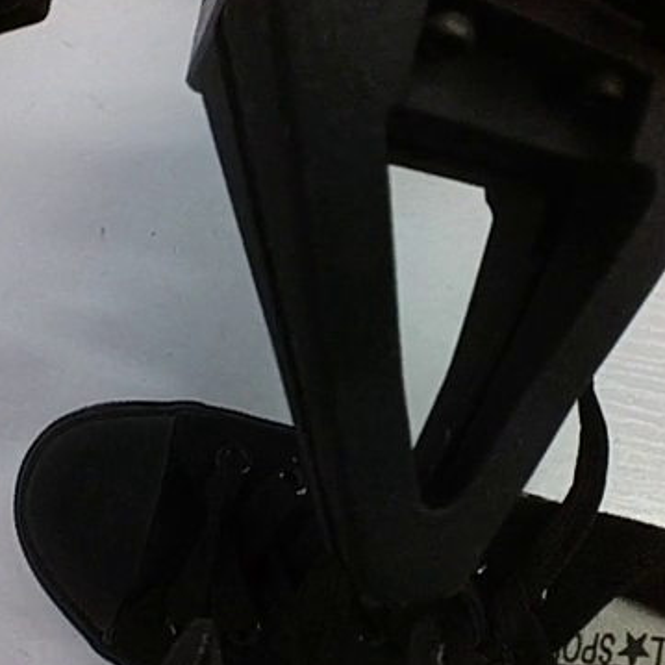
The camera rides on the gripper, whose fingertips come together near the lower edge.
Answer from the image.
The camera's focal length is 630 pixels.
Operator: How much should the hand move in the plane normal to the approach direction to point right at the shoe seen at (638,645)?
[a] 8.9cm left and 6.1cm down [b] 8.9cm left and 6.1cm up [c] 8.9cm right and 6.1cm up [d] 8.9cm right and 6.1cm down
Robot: [d]
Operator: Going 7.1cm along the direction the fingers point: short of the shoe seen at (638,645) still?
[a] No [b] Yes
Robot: [a]
